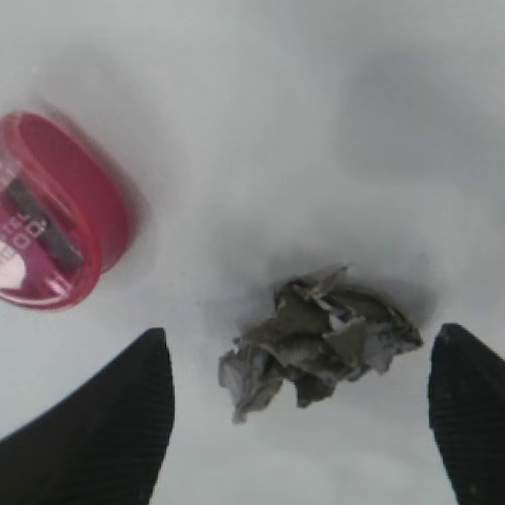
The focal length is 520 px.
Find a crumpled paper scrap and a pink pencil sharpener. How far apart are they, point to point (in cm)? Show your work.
Crumpled paper scrap: pixel (319, 332), depth ≈ 12.1 cm
Pink pencil sharpener: pixel (39, 217), depth ≈ 11.2 cm
Gap in the image plane ≈ 6.6 cm
Depth gap = 12.1 - 11.2 = 0.9 cm
Distance = √(gap in the image plane² + depth gap²) = √(6.6² + 0.9²) = 6.7 cm
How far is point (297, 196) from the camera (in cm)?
12.1
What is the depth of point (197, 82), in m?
0.11
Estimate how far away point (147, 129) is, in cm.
11.8
